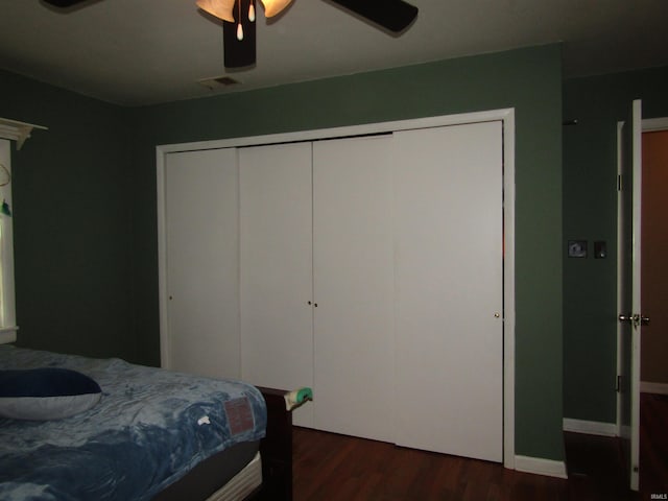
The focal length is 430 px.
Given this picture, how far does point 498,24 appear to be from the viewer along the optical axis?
2.29 meters

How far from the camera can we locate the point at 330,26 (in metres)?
2.32

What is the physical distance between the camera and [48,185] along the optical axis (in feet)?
10.3

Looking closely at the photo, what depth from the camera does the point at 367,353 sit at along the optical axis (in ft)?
9.75

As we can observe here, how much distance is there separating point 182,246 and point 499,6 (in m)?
2.78

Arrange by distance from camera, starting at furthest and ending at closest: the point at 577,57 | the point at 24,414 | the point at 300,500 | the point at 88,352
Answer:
the point at 88,352, the point at 577,57, the point at 300,500, the point at 24,414

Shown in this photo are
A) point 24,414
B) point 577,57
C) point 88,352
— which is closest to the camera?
point 24,414

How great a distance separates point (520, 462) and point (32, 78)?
4.12m

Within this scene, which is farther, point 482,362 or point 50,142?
point 50,142

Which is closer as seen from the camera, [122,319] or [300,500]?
[300,500]

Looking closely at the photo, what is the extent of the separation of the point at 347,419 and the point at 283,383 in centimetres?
55

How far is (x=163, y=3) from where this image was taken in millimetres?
2090

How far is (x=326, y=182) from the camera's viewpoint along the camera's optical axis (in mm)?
3070

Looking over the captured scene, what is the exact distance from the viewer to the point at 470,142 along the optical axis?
8.79 ft

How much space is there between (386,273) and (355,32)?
149 cm

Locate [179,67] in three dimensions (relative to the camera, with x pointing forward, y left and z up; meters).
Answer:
(2.88, 1.04, 1.23)

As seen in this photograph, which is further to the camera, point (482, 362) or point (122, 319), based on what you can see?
point (122, 319)

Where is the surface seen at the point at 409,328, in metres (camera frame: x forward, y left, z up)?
(2.83, -0.50, -0.51)

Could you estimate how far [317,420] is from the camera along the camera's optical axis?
10.3 ft

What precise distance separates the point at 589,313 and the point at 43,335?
394 centimetres

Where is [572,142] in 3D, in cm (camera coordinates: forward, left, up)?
(309, -172, 78)

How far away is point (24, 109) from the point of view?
3.00 metres

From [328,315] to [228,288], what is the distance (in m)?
0.86
